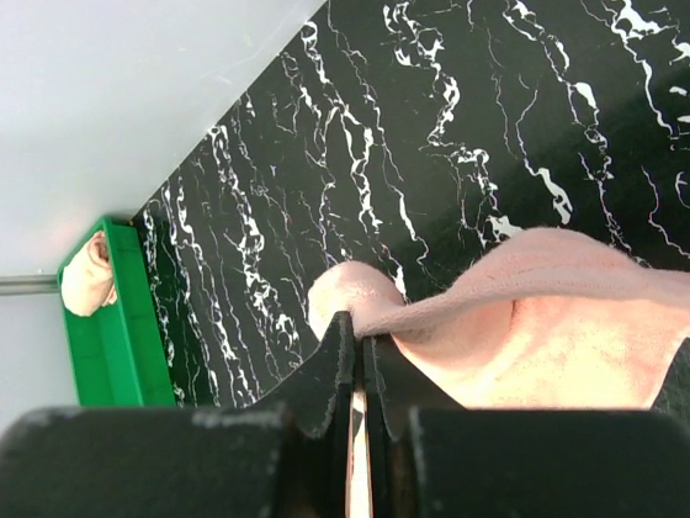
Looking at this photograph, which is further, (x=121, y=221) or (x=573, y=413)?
(x=121, y=221)

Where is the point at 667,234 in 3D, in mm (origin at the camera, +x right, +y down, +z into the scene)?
(237, -18, 342)

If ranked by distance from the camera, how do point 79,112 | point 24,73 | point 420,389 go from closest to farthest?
point 420,389
point 24,73
point 79,112

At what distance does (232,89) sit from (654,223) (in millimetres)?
540

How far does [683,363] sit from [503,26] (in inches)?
12.43

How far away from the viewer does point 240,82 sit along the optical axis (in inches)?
25.89

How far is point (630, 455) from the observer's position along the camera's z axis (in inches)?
1.21

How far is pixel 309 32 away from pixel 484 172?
302 mm

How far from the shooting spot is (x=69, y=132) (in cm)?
64.1

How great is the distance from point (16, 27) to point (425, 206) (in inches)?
17.28

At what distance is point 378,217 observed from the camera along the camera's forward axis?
0.52m

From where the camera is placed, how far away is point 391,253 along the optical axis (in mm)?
509

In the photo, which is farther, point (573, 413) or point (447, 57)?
point (447, 57)

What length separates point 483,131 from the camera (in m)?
0.44

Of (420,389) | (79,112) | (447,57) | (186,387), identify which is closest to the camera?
(420,389)

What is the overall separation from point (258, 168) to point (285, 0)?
0.683 ft

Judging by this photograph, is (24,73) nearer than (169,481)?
No

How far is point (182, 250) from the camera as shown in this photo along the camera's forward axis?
782 mm

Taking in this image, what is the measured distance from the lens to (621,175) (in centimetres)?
36.2

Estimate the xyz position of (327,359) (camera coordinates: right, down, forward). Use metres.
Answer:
(-0.004, 0.021, 0.101)

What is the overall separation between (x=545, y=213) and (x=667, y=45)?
0.15m

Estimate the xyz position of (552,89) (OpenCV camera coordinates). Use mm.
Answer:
(175, -143, 397)

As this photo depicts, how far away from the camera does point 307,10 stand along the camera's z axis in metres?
0.58
